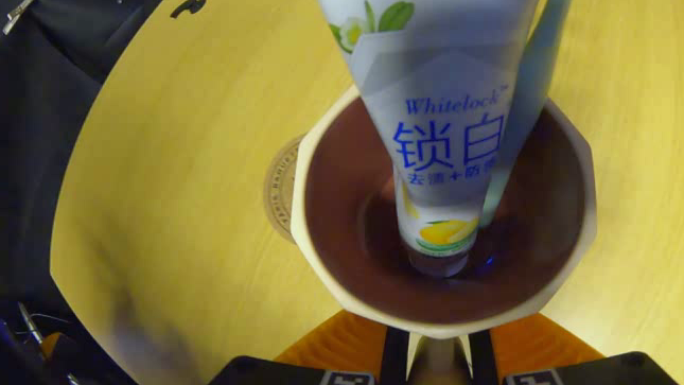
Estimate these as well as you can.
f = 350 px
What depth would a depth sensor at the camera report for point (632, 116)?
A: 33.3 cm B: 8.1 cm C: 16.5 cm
C
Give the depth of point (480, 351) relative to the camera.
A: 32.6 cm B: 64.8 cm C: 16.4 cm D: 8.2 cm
D
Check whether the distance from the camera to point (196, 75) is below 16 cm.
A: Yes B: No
B
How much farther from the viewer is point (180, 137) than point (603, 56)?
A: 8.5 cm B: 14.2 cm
B
